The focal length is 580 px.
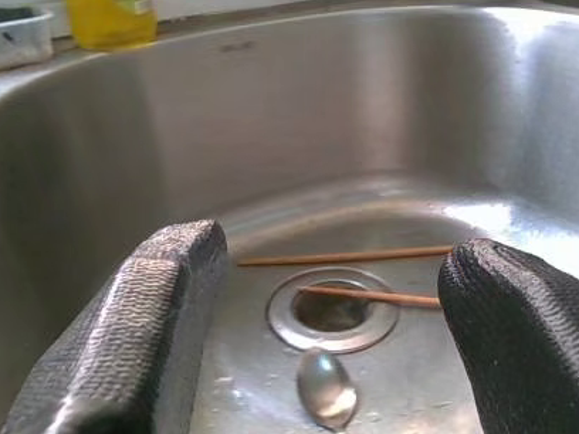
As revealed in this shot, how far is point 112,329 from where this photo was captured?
66 millimetres

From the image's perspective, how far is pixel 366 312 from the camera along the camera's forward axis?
450 millimetres

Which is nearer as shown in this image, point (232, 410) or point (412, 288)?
point (232, 410)

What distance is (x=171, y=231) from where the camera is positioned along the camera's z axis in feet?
0.296

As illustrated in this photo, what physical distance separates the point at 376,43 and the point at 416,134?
0.297 ft

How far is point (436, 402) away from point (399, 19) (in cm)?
31.7

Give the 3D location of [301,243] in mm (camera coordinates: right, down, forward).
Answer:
(11, 23, 530)

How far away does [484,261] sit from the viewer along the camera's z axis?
87mm

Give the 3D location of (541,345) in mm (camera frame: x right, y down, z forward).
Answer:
(30, 15, 69)

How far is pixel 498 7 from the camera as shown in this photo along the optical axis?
0.472m

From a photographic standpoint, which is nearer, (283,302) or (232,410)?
(232,410)

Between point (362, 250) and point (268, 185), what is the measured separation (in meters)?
0.106

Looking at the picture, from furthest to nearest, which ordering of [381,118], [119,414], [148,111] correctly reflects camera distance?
[381,118] > [148,111] > [119,414]

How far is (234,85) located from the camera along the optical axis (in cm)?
49.0

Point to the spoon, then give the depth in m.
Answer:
[325, 386], 0.384 m

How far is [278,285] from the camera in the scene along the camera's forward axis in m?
0.484

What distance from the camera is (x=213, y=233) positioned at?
0.313ft

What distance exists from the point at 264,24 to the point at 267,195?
6.07 inches
